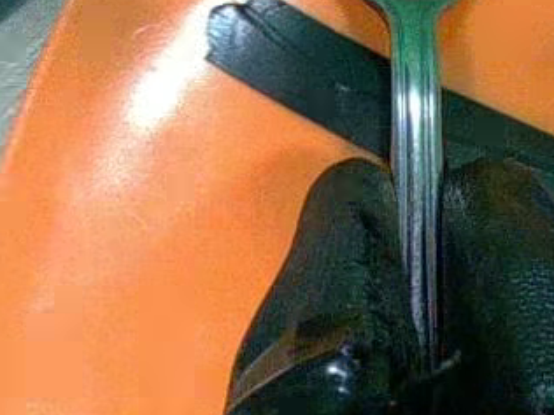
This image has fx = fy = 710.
The camera sees the surface at 207,233 at a depth of 10.7 centimeters.
In this image, the surface at 535,133 is behind the surface at 300,279 by roughly 2.3 centimeters.
Looking through the camera, the surface at 58,2 is about 12.8 centimeters away.
Going straight from the surface at 144,69 to the surface at 300,279 covers 4.8 centimeters.
The vector from the surface at 535,133 to the surface at 58,2 has a length of 8.6 centimeters.
